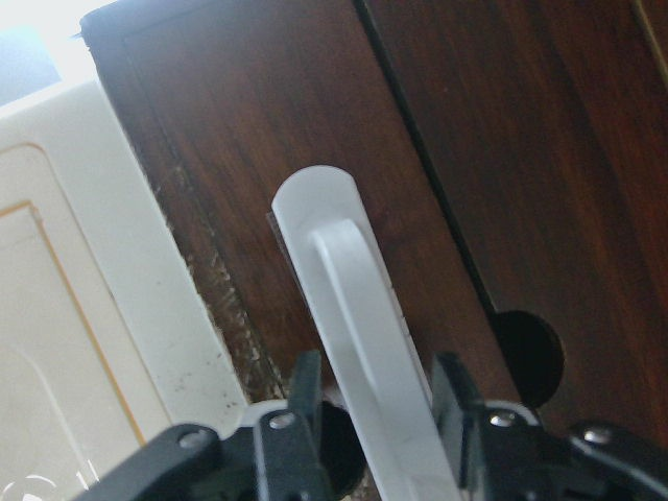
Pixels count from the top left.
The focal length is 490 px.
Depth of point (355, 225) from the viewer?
0.151 metres.
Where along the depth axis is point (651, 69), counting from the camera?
0.182 metres.
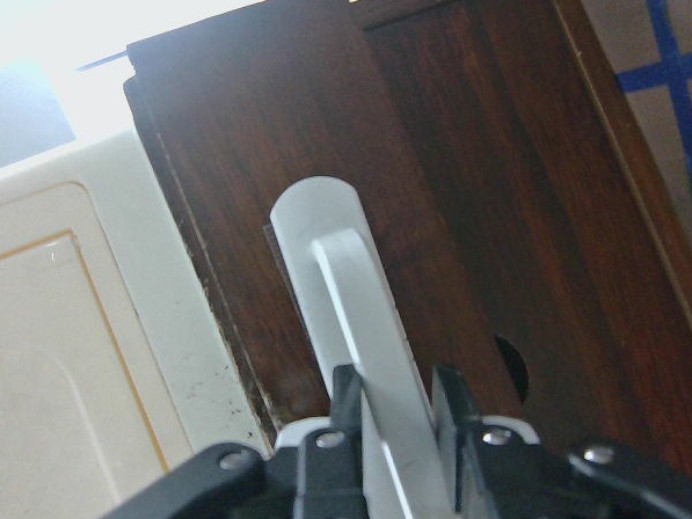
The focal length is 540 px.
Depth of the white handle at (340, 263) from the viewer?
0.153 metres.
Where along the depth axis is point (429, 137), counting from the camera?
0.231 metres.
